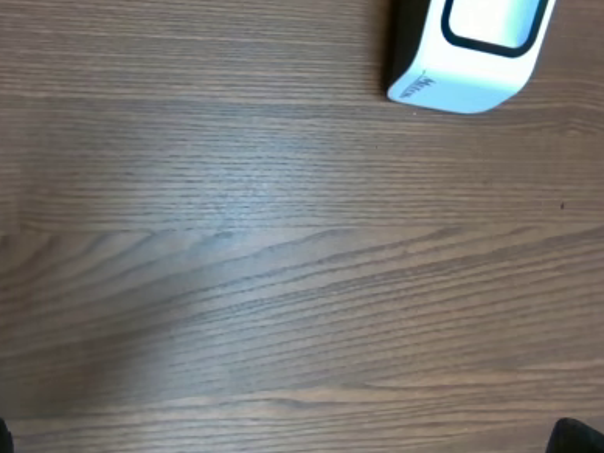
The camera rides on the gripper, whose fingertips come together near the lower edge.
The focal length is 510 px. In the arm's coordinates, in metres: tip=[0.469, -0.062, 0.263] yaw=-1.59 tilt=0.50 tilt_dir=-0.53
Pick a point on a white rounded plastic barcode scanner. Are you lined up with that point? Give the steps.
White rounded plastic barcode scanner: pixel (471, 28)
Spot straight below the gripper: (170, 304)
Error right in the picture ≈ 0.184 m
Error up in the picture ≈ 0.185 m
Picture right, in the arm's axes = (cos(yaw), sin(yaw)) = (cos(-1.59), sin(-1.59)) = (-0.019, -1.000)
Picture up, in the arm's axes = (-sin(yaw), cos(yaw)) = (1.000, -0.019)
Move = error right * picture right + error up * picture up = 0.184 * (-0.019, -1.000) + 0.185 * (1.000, -0.019) = (0.182, -0.188) m
Goal = tip + move = (0.469, -0.062) + (0.182, -0.188) = (0.651, -0.250) m
Length of the move = sqrt(0.182^2 + (-0.188)^2) = 0.262 m
Lined up (within 0.02 m)? 0.262 >= 0.02, so no
